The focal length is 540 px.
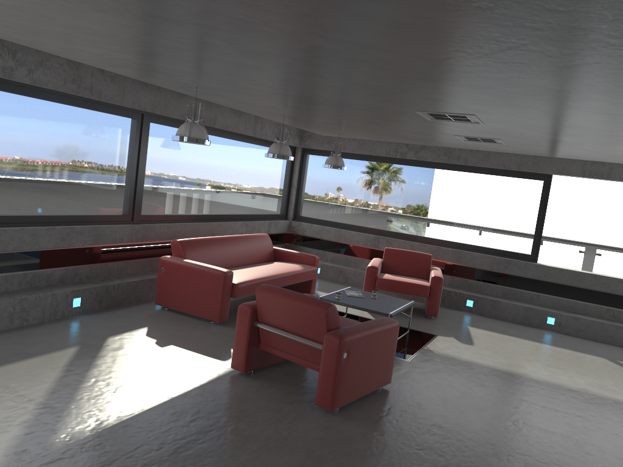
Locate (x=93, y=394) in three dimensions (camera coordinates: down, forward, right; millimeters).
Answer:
(1258, 4203, -1694)

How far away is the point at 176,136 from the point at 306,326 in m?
2.31

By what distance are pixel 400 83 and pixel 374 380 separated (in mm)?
2599

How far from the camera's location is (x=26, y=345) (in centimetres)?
504

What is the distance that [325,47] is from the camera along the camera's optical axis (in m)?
3.10

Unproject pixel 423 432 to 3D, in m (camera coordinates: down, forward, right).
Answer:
(1.59, 4.31, 0.89)

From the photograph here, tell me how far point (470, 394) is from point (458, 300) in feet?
13.2

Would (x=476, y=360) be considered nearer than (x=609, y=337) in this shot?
Yes

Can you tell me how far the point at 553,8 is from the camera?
2026mm

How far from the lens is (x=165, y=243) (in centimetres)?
774

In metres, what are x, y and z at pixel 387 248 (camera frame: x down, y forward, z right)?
(0.25, 9.16, 1.30)

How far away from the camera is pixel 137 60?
4.35 meters

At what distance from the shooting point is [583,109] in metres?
3.92

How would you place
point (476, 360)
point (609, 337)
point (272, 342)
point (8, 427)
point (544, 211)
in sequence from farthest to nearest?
point (544, 211), point (609, 337), point (476, 360), point (272, 342), point (8, 427)

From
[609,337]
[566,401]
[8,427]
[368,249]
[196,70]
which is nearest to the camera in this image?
[8,427]

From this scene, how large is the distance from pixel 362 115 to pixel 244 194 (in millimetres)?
4136

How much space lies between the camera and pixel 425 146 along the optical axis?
382 inches

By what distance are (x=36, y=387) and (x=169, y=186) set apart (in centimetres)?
411

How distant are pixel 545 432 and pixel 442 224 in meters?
5.52

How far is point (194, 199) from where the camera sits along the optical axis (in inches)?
331

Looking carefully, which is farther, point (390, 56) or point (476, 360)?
point (476, 360)

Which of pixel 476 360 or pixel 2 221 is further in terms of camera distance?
pixel 476 360

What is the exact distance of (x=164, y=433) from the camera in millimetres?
3762
